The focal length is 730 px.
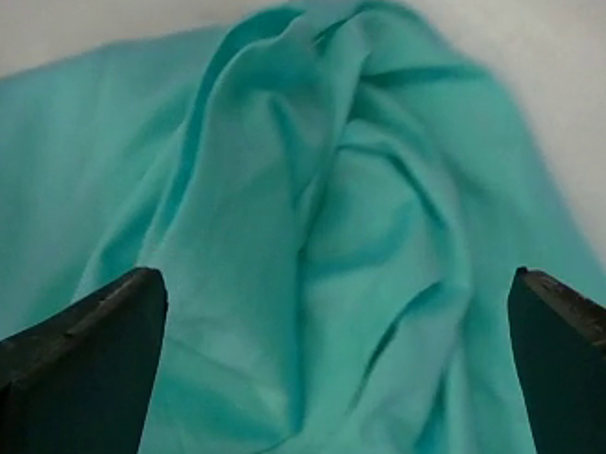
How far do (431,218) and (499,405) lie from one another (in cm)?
7.7

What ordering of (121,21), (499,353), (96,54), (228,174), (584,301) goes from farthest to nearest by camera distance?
(121,21) > (96,54) > (499,353) > (228,174) > (584,301)

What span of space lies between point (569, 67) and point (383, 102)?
0.265 ft

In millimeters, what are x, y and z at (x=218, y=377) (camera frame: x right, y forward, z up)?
(-32, 281, -57)

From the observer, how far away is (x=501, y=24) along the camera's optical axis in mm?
300

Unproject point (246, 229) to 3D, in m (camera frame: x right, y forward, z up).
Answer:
(-0.020, 0.265, -0.001)

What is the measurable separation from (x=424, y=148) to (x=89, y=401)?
0.663ft

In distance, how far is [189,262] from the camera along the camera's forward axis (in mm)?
259

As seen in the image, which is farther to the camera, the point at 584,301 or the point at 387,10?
the point at 387,10

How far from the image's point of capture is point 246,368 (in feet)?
0.911

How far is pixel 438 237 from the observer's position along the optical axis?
272 millimetres

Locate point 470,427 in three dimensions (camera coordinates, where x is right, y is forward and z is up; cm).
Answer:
(6.1, 26.8, -7.3)

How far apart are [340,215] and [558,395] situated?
0.166 metres

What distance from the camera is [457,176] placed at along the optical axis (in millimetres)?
290

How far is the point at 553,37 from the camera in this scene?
0.970 ft

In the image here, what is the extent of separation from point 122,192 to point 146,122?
29mm

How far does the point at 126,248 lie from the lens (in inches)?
10.98

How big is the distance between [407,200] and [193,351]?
3.84 inches

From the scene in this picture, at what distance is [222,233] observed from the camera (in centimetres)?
26.1

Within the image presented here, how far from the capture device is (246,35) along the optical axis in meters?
0.278

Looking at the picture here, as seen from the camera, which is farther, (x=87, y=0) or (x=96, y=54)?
(x=87, y=0)

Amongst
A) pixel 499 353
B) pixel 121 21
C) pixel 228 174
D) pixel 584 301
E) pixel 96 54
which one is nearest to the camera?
pixel 584 301
